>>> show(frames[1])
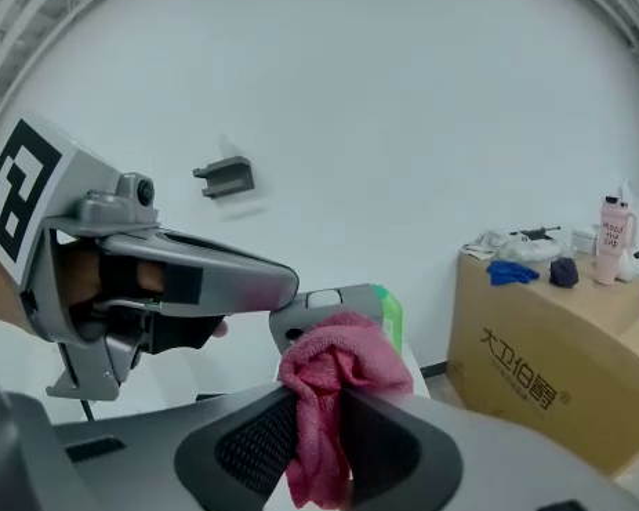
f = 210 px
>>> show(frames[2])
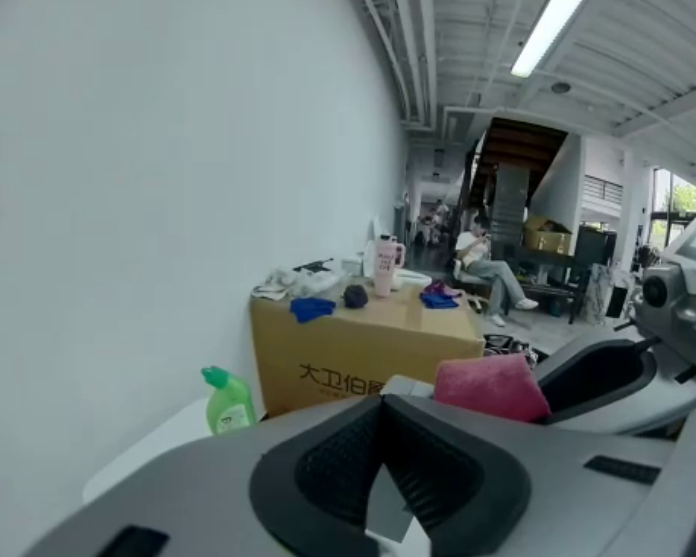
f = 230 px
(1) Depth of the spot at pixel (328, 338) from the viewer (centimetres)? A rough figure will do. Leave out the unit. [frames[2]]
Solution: 72
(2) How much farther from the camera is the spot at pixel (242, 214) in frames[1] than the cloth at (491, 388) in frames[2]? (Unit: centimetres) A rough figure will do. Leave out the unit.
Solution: 59
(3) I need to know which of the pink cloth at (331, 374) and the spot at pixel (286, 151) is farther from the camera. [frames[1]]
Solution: spot at pixel (286, 151)
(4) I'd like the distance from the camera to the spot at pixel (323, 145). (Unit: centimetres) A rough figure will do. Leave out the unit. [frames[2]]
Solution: 109
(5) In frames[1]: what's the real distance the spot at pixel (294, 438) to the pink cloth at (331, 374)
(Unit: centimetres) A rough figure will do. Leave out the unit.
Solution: 5
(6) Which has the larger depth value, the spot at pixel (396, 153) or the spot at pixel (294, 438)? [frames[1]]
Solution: spot at pixel (396, 153)
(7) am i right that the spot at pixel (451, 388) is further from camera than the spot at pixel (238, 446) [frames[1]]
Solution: Yes
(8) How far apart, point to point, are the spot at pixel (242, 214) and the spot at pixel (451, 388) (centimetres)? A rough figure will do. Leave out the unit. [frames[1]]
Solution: 118
